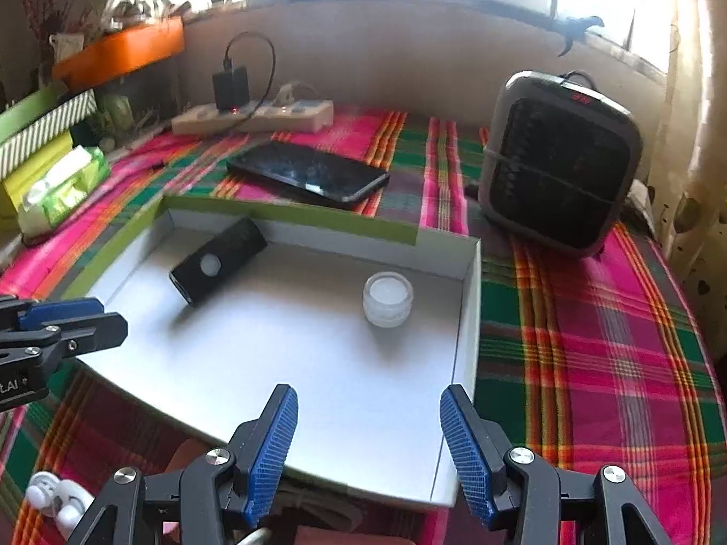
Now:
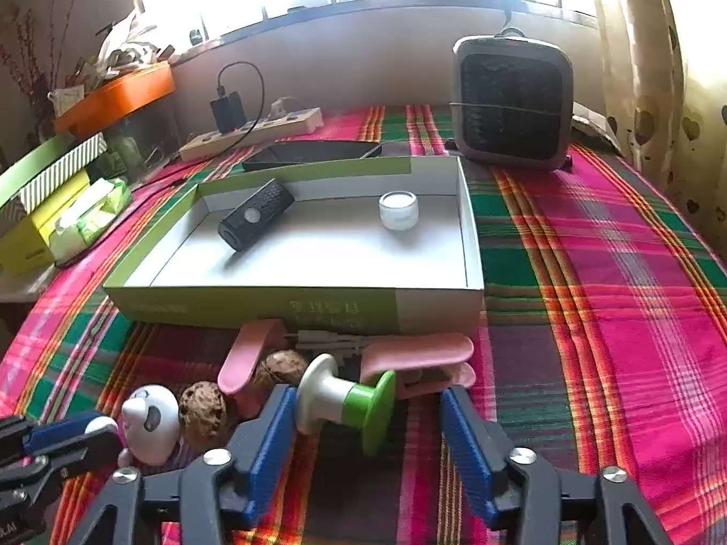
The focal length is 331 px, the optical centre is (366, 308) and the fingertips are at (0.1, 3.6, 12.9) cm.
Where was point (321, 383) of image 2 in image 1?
out of view
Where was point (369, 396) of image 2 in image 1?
out of view
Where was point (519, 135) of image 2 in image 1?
[557, 212]
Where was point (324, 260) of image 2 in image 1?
[283, 354]
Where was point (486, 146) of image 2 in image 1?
[514, 215]
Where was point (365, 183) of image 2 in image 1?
[357, 243]
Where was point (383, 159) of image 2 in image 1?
[384, 220]
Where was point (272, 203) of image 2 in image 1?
[238, 250]
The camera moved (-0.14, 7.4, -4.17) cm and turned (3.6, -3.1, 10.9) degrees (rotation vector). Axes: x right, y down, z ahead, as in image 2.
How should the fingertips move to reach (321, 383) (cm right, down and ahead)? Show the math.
Match in image 1: out of view, so can't triangulate
Depth ≈ 12.0 cm
Right of the camera = (x - centre x) · depth / focal length = (321 - 366) · 12.0 / 331 = -1.6 cm
Down from the camera = (y - centre y) · depth / focal length = (383 - 308) · 12.0 / 331 = 2.7 cm
From the fingertips = (right, down, depth) - fingertips = (-1.6, 2.7, 12.0) - (0.1, 3.6, 12.9) = (-1.7, -0.9, -0.9) cm
Between the fingers? maybe
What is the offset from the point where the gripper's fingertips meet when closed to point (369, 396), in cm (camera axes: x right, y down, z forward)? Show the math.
Match in image 1: out of view, so can't triangulate
Depth ≈ 11.4 cm
Right of the camera = (x - centre x) · depth / focal length = (369 - 366) · 11.4 / 331 = 0.1 cm
Down from the camera = (y - centre y) · depth / focal length = (396 - 308) · 11.4 / 331 = 3.0 cm
From the fingertips = (right, down, depth) - fingertips = (0.1, 3.0, 11.4) - (0.1, 3.6, 12.9) = (0.0, -0.6, -1.5) cm
Between the fingers? yes
